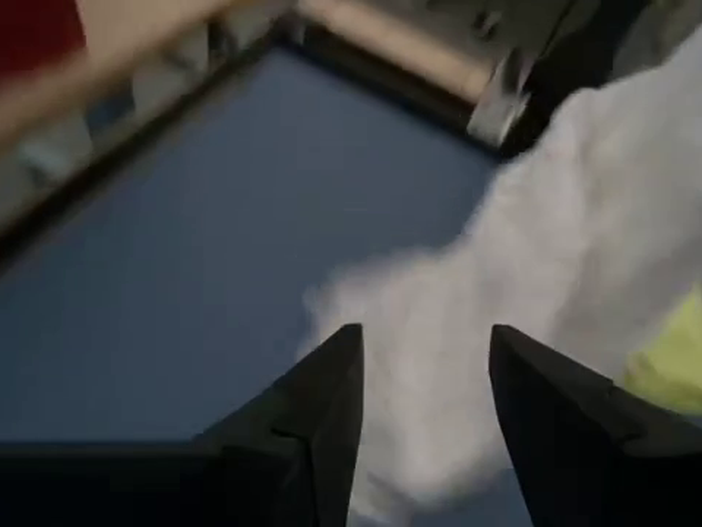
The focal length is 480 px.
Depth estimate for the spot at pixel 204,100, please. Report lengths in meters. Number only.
0.565

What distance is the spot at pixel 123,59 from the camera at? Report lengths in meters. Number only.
0.526

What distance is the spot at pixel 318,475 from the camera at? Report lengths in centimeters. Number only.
6.2

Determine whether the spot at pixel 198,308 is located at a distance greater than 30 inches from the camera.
No.

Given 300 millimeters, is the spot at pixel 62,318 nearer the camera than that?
No.

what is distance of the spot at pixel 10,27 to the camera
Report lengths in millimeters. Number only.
462

